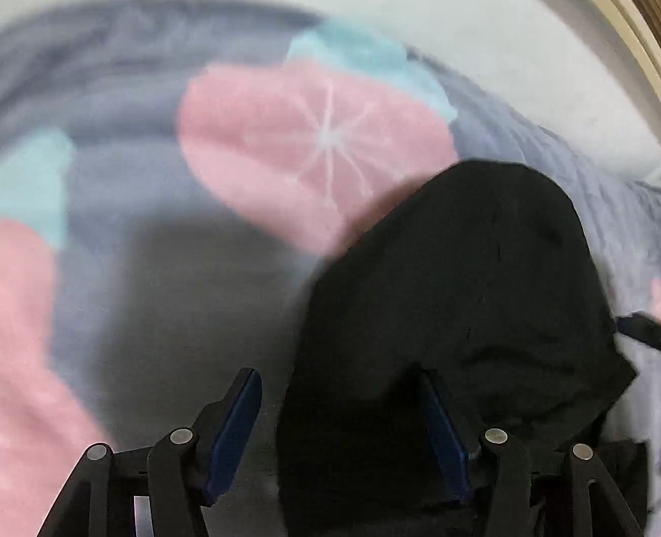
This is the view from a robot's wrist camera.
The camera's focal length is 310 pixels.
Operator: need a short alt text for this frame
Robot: A dark cloth lies on a patterned fabric in front of two gripper fingers.
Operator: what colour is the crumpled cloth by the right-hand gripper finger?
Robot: Black
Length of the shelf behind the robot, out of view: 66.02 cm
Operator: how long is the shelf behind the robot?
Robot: The shelf behind the robot is 66.02 cm long.
Operator: is the point at (282, 215) further away than 10 centimetres from cam
Write 1 for yes and 0 for no.
Robot: 1
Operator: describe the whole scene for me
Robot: A piece of black cloth lies on a soft grey-blue fabric printed with pink and light teal shapes. Two black gripper fingers with blue pads reach in from the bottom edge. There's a pale surface beyond the fabric at the top.
